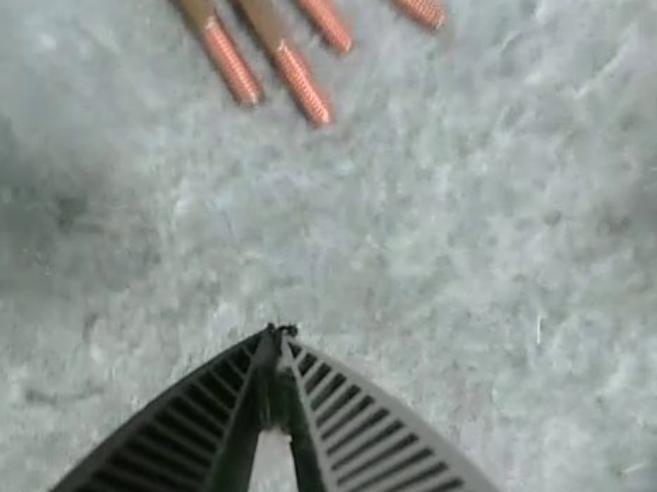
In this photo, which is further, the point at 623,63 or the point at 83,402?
the point at 623,63

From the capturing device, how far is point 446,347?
0.692 feet

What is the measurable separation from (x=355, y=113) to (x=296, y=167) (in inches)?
1.08

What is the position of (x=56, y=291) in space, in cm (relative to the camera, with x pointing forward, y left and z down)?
(20.3, 8.8, 1.5)

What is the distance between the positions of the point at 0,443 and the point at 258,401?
0.415 ft

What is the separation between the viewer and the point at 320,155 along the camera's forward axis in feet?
0.698

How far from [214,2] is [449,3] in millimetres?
80

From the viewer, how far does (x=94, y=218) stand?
20.6cm

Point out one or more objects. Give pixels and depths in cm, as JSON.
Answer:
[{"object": "bolts", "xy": [272, 31], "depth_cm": 21.2}]

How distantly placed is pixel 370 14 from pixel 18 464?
0.188m

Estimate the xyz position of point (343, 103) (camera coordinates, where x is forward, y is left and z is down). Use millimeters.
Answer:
(215, -5, -48)

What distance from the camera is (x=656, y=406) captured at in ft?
0.698

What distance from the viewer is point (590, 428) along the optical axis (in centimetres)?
21.1

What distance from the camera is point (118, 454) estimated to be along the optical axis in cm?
9.2

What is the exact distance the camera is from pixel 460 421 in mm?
210

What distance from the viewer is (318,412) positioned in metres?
0.104
